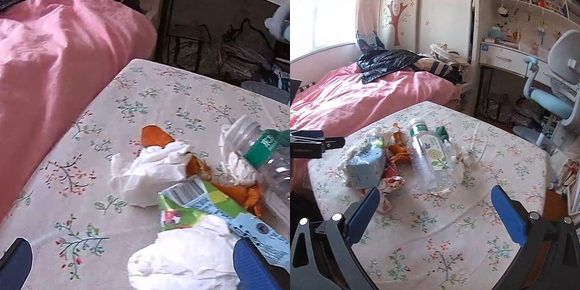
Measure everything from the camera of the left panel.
From the lens, the crumpled white tissue at [186, 276] is about 0.143 m away.
Checking the spot at [205, 186] against the spot at [263, 18], the farther from the camera turns out to be the spot at [263, 18].
Looking at the spot at [260, 158] and the spot at [209, 99], what sits nearer the lens is the spot at [260, 158].
The vector from the spot at [124, 64] to the crumpled white tissue at [186, 276] has a length of 0.400 m.
For the spot at [267, 121] versus the spot at [124, 64], closer to the camera is the spot at [267, 121].
Between the spot at [209, 99] and the spot at [205, 186], the distance is 0.222 m.
Measured from the camera, the spot at [206, 79] is 0.455 m away.
